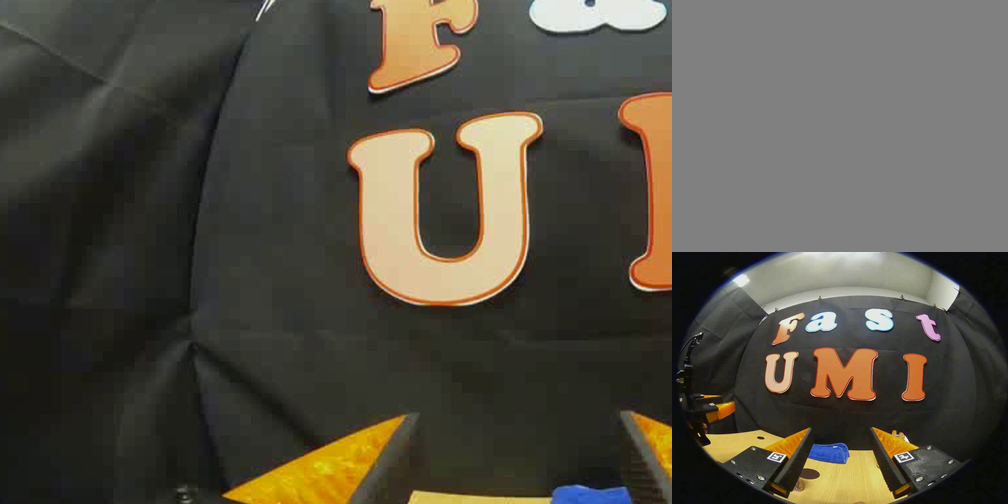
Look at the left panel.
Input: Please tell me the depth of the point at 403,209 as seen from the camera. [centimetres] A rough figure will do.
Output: 66 centimetres.
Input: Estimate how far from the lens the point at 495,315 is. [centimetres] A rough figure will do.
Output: 58 centimetres.
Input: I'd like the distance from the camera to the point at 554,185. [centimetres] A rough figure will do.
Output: 53 centimetres.
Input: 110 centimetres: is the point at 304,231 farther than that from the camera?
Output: No.
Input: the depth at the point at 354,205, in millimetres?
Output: 715 millimetres.
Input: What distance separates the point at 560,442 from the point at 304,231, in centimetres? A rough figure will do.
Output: 58 centimetres.
